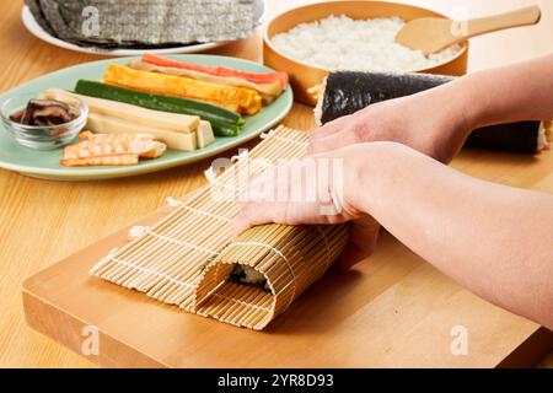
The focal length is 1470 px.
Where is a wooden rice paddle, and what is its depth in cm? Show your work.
Position in the image: (460, 30)
Edges: (396, 41), (540, 15)
Size in pixels = sqrt((540 - 396)^2 + (41 - 15)^2) = 146 px
Actual size: about 15.8 cm
Distance = focal length * actual size / size in pixels = 1470 * 15.8 / 146 = 159.1 cm
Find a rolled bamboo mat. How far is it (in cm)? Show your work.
Position in the image: (214, 254)
Edges: (94, 274), (347, 227)
Size in pixels = sqrt((347 - 94)^2 + (274 - 227)^2) = 257 px
Actual size: about 21.9 cm
Distance = focal length * actual size / size in pixels = 1470 * 21.9 / 257 = 125.3 cm
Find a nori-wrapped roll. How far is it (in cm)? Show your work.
Position in the image: (411, 84)
Edges: (327, 84), (546, 143)
Size in pixels = sqrt((546 - 327)^2 + (143 - 84)^2) = 227 px
Actual size: about 21.7 cm
Distance = focal length * actual size / size in pixels = 1470 * 21.7 / 227 = 140.5 cm
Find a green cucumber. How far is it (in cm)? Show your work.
Position in the image: (166, 105)
Edges: (76, 84), (243, 123)
Size in pixels = sqrt((243 - 76)^2 + (123 - 84)^2) = 171 px
Actual size: about 17.5 cm
Distance = focal length * actual size / size in pixels = 1470 * 17.5 / 171 = 150.4 cm
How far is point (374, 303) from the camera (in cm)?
124.0
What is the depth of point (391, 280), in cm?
127.0
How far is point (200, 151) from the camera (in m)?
1.445
